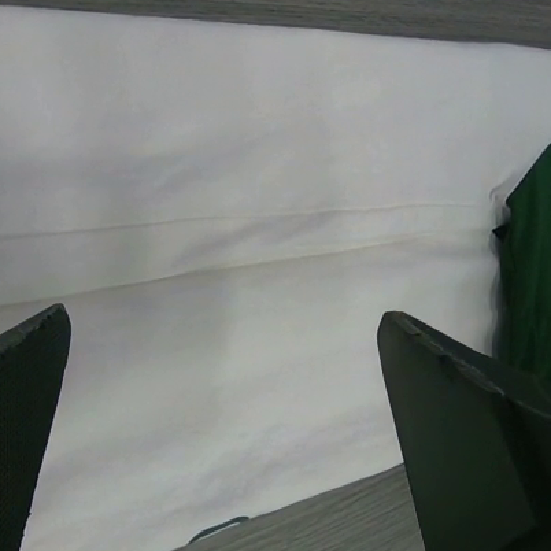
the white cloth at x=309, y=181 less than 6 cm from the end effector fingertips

No

